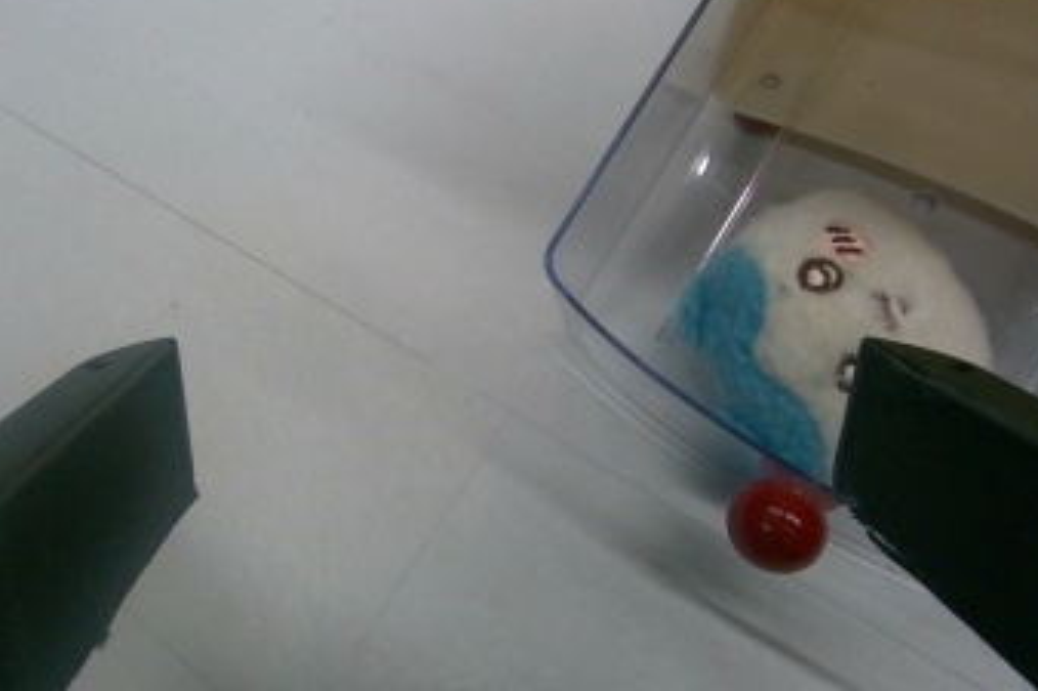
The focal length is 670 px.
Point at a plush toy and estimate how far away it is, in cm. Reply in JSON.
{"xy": [827, 274], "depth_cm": 13.5}
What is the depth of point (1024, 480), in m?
0.066
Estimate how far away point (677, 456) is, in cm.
16.4
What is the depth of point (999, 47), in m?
0.184
